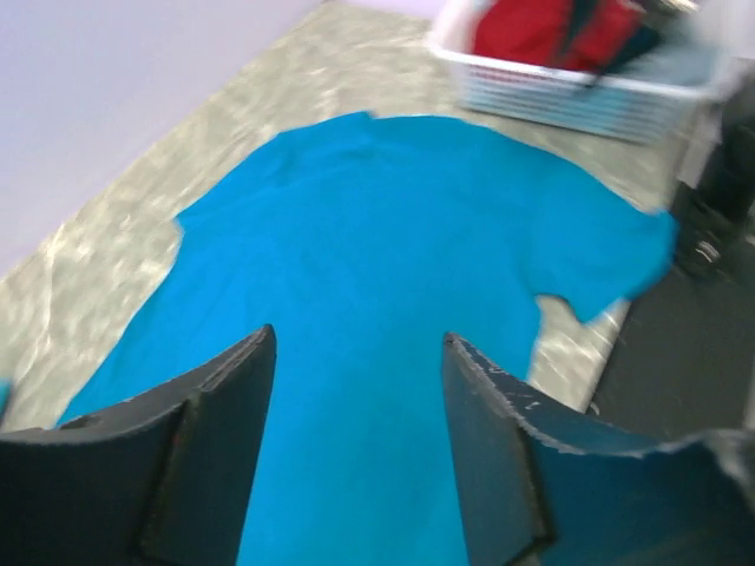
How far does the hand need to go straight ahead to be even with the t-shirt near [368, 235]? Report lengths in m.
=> 0.322
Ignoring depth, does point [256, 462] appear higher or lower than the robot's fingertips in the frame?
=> lower
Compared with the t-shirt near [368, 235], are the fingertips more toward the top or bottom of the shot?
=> bottom
